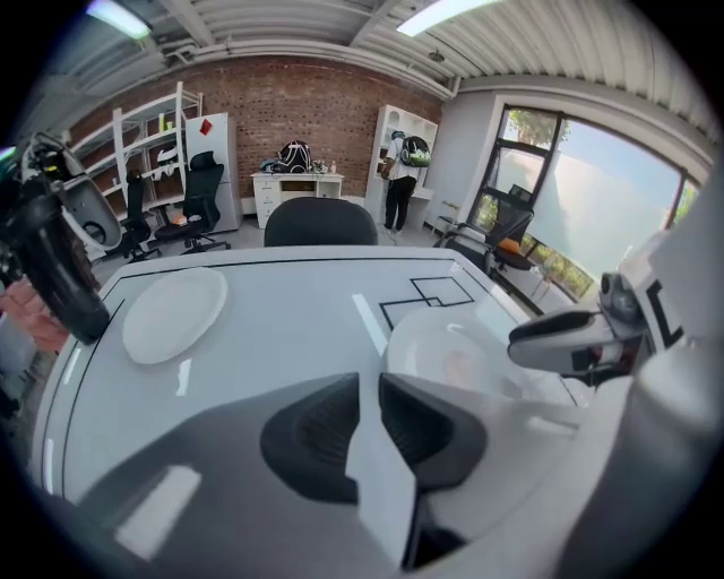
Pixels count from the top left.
(1) Give me the depth of point (373,174).
Solution: approximately 7.8ft
(2) Measure the straight-line distance from point (354,176) to the black office chair at (319,221).
Solution: approximately 8.3ft
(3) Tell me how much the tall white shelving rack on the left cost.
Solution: I can't tell what the shelving rack cost from a photo.
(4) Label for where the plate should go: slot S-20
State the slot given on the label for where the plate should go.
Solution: The plate should go in slot S-20.
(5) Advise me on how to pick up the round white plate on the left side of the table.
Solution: Grip it gently by the rim and keep it level as you lift it.
(6) In this picture, how far from the camera is point (423,169)?
Solution: approximately 8.6ft
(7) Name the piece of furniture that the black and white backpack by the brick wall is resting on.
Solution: A white desk
(8) I need to know: is point (303,155) nearer the camera than the black office chair at (319,221) is? Yes or no?
Solution: no
